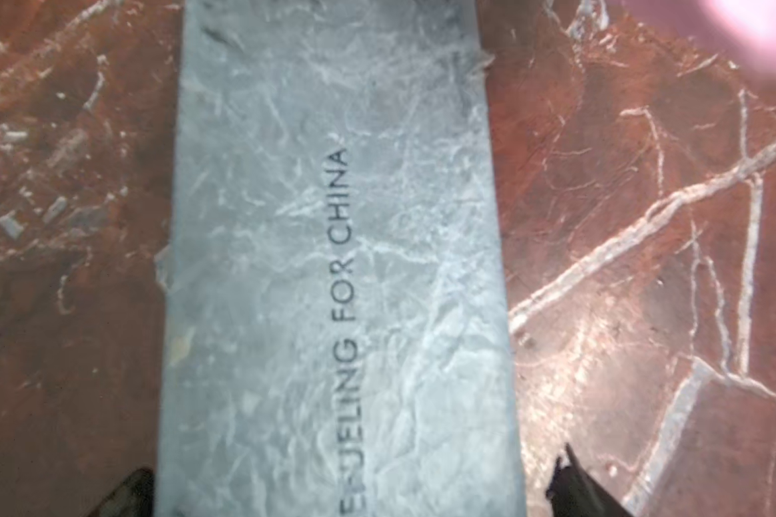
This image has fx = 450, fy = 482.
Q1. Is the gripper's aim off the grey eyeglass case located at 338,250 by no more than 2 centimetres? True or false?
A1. false

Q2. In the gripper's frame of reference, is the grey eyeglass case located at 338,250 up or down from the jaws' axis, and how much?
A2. up 4.6 centimetres

